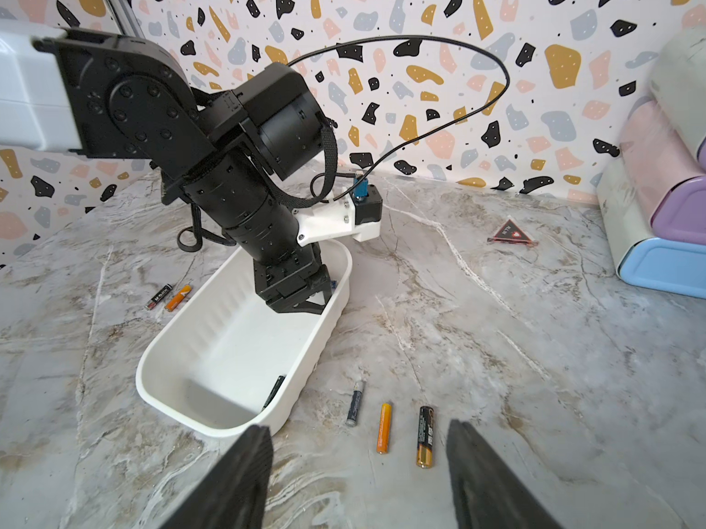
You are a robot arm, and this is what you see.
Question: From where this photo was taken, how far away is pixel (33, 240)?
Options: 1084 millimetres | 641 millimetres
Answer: 641 millimetres

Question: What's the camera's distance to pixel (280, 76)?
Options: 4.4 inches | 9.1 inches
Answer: 9.1 inches

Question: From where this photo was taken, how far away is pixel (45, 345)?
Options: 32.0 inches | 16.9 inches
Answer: 16.9 inches

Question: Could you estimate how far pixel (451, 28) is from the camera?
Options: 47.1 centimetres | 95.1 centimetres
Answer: 47.1 centimetres

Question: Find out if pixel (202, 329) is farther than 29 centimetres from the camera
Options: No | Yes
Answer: Yes

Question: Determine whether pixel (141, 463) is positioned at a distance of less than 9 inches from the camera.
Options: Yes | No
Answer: No

